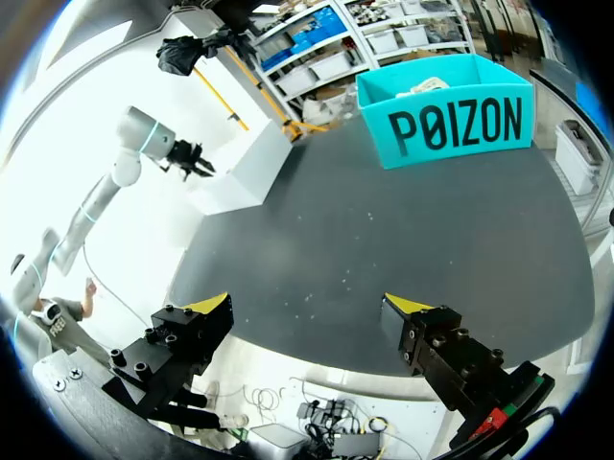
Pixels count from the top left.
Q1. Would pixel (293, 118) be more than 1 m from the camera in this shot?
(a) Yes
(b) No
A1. (a) Yes

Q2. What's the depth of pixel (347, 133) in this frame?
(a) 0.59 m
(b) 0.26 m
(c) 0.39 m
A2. (a) 0.59 m

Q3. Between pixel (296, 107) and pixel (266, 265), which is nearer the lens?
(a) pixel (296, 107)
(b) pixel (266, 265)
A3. (b) pixel (266, 265)

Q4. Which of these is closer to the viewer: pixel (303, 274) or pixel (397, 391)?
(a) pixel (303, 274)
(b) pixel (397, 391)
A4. (a) pixel (303, 274)

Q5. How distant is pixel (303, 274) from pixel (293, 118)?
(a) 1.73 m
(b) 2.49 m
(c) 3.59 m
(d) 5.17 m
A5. (b) 2.49 m

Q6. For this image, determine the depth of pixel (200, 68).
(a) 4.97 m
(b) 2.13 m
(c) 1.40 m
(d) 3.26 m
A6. (c) 1.40 m

